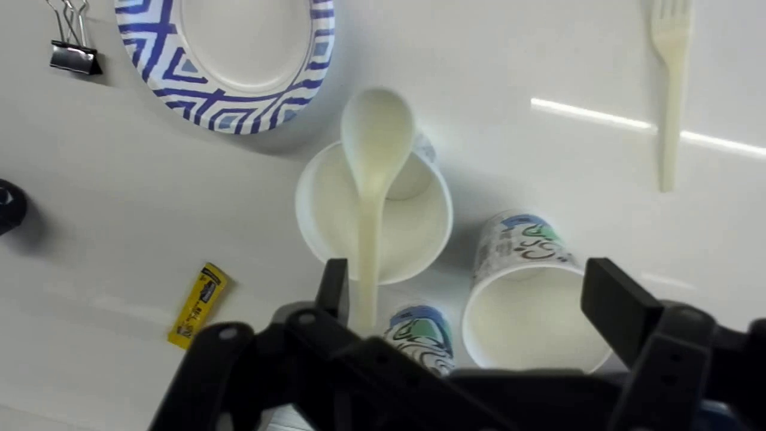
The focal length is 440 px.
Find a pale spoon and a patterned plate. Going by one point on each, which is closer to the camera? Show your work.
Pale spoon: at (369, 198), depth ≈ 22.3 cm
Patterned plate: at (149, 36), depth ≈ 30.8 cm
Depths: 22.3 < 30.8
Closer: pale spoon
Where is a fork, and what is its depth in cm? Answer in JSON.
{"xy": [671, 77], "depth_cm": 29.2}
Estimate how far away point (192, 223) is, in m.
0.395
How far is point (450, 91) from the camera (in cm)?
32.0
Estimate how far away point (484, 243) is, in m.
0.322
